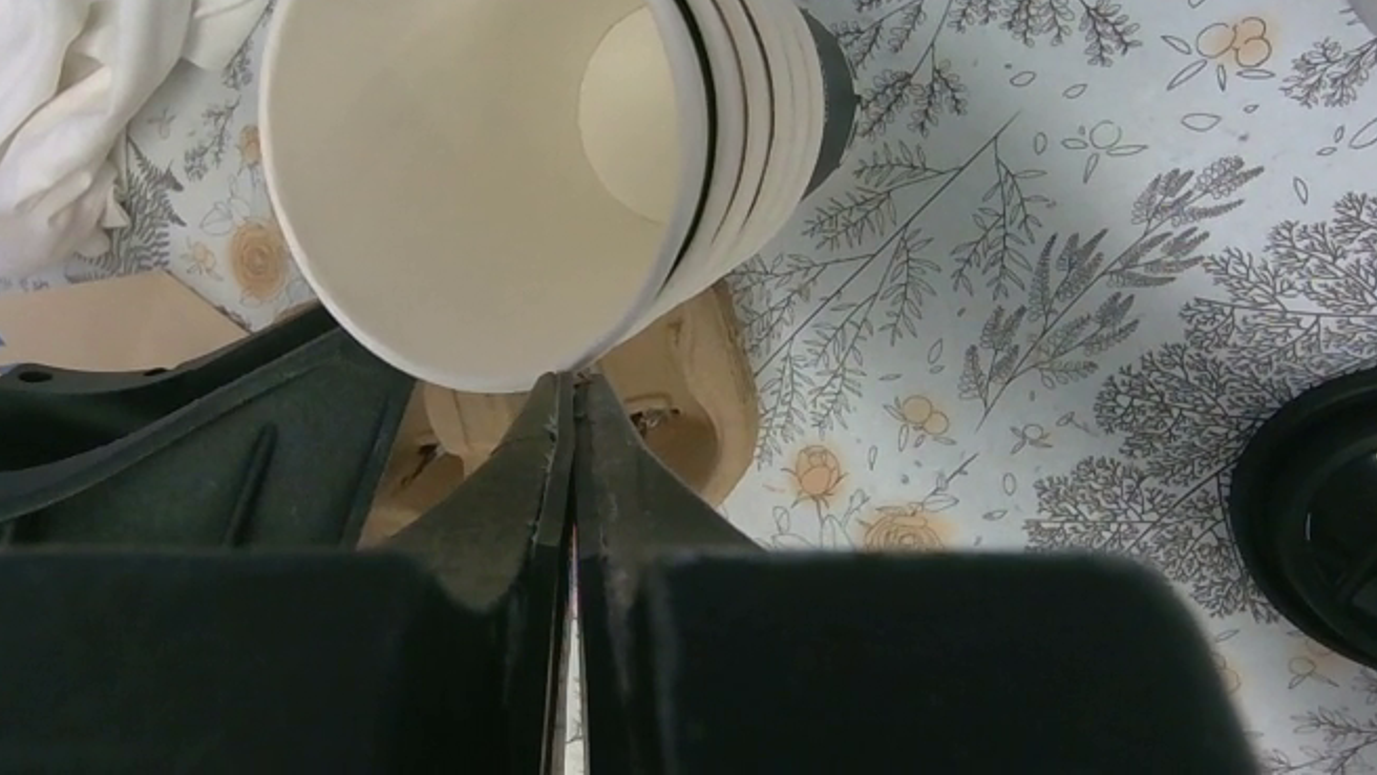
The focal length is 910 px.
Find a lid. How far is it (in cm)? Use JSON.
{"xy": [1348, 471], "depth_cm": 24.3}
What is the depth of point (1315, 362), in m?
0.26
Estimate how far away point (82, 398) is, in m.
0.23
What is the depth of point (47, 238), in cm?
47.2
